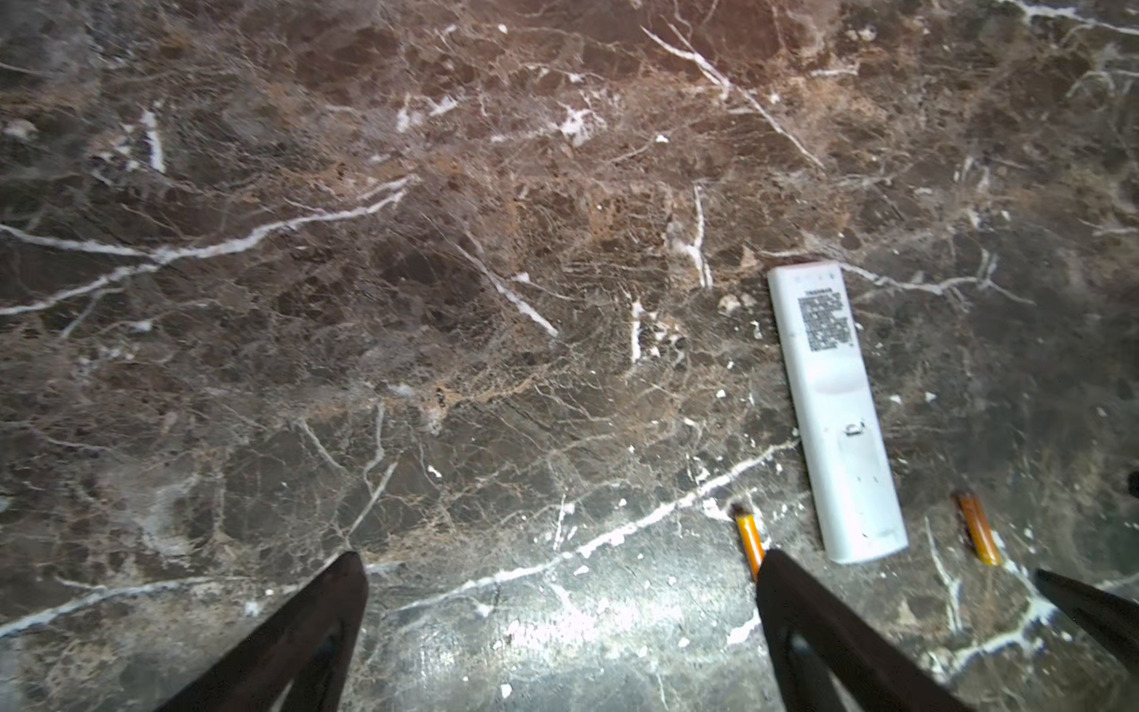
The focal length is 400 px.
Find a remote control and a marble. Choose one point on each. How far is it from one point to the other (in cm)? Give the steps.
Remote control: pixel (848, 466), depth ≈ 25.1 cm
Marble: pixel (389, 245), depth ≈ 25.5 cm
Gap in the image plane ≈ 31.8 cm
Depth gap = 25.5 - 25.1 = 0.4 cm
Distance = √(gap in the image plane² + depth gap²) = √(31.8² + 0.4²) = 31.8 cm
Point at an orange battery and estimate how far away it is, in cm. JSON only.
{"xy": [986, 550], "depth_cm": 27.1}
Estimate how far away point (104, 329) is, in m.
0.228
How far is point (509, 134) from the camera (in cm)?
27.6
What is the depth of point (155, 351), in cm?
23.0
